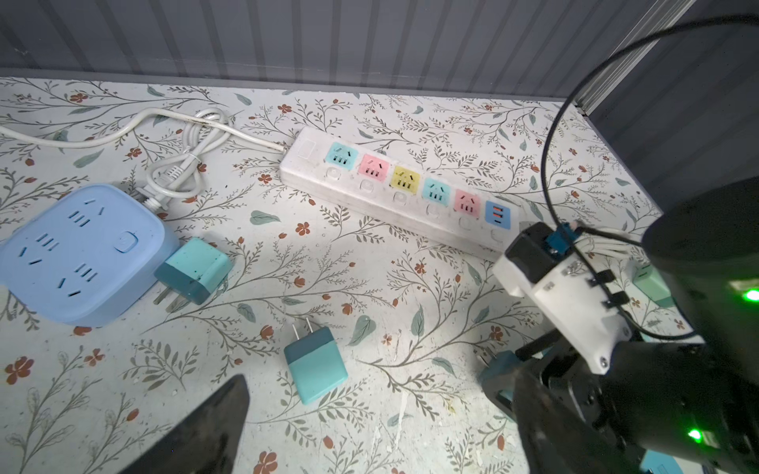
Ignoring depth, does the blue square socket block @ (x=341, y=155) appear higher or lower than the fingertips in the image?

Higher

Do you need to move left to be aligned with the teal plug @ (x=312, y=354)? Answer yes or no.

Yes

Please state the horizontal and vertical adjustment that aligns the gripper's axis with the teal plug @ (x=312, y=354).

0.055 m left, 0.095 m down

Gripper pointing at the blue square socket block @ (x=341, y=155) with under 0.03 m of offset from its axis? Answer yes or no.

No

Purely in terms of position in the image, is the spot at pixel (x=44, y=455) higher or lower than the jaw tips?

Lower

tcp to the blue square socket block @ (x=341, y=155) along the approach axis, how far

About 0.278 m

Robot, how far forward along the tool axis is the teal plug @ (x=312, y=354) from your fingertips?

About 0.098 m

